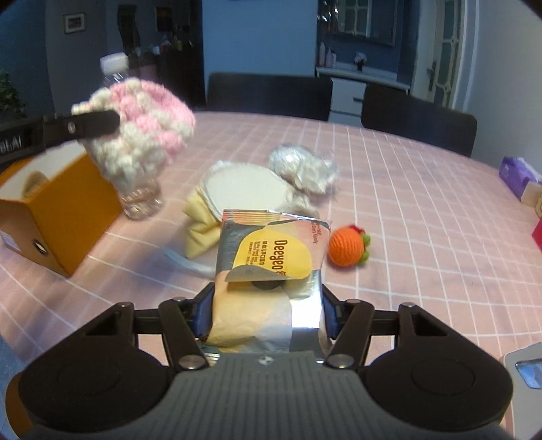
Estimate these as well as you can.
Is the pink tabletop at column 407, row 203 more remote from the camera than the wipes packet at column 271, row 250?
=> Yes
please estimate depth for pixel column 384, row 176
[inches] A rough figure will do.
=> Roughly 17 inches
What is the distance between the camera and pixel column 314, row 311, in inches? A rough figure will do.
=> Roughly 4 inches
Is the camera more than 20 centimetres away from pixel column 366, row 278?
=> Yes
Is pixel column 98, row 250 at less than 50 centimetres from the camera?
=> Yes
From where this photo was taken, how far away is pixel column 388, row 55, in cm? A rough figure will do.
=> Roughly 177 centimetres
